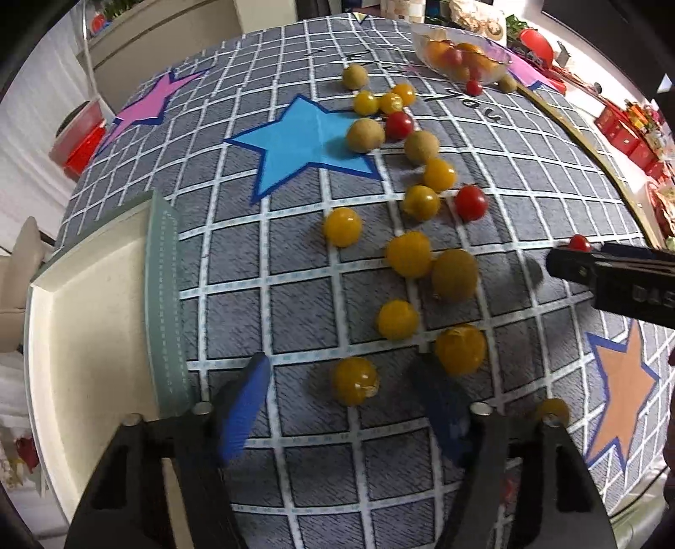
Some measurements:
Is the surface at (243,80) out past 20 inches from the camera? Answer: no
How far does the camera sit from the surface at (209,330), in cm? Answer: Roughly 13 centimetres.
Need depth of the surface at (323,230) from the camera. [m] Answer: Around 0.15 metres.
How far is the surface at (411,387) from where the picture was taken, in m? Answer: 0.12 metres from the camera.
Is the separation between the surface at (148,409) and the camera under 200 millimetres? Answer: yes
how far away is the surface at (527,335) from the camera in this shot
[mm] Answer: Depth: 121 millimetres.
